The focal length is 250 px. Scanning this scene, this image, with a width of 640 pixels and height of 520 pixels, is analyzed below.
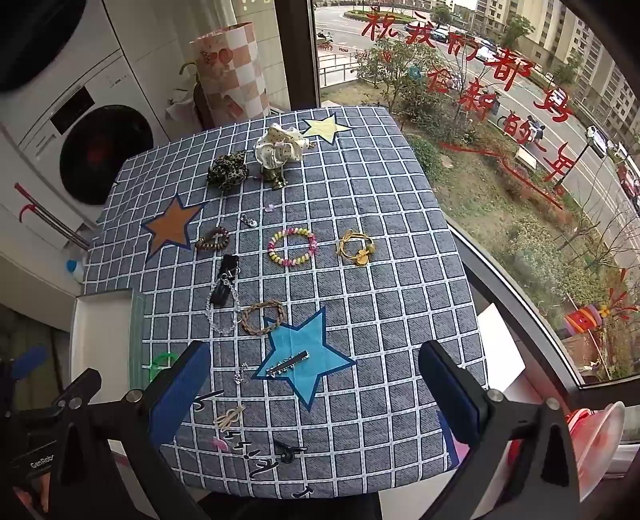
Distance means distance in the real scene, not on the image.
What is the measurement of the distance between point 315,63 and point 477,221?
34.32 inches

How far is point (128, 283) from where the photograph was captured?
0.38m

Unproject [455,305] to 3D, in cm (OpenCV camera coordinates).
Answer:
(21.2, 4.9, 32.3)

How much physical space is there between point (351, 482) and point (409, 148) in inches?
24.24

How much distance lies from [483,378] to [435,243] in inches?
9.04

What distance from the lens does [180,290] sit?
1.194ft

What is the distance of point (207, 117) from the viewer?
0.72 m

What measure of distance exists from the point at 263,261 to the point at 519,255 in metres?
0.93

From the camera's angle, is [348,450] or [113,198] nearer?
[348,450]

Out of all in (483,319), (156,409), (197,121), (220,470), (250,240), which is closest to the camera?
(156,409)

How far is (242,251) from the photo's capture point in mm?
383

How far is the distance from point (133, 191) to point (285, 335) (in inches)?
21.09

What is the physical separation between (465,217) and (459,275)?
645mm

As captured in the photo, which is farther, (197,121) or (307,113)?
(197,121)

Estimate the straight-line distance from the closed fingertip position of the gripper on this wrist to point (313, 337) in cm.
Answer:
20.1

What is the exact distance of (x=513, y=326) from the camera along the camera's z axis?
0.67 metres

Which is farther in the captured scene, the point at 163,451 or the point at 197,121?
the point at 197,121

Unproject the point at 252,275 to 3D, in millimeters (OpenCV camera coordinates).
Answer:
(-92, 3, 366)

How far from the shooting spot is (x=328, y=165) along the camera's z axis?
0.44 meters

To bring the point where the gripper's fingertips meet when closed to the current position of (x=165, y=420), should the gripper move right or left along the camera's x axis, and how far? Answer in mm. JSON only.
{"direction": "left", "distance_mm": 52}

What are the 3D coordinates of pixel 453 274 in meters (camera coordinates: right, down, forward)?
(0.219, 0.003, 0.342)

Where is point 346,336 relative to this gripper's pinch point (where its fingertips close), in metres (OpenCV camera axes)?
(0.043, 0.049, 0.192)

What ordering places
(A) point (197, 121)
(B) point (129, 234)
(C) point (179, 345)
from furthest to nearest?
(A) point (197, 121)
(B) point (129, 234)
(C) point (179, 345)

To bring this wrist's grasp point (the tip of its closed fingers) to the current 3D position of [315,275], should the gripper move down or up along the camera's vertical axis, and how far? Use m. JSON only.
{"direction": "up", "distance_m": 0.032}

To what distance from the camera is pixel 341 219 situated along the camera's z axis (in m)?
0.39

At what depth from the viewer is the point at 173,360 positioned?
0.32 meters

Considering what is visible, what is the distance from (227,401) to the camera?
294mm
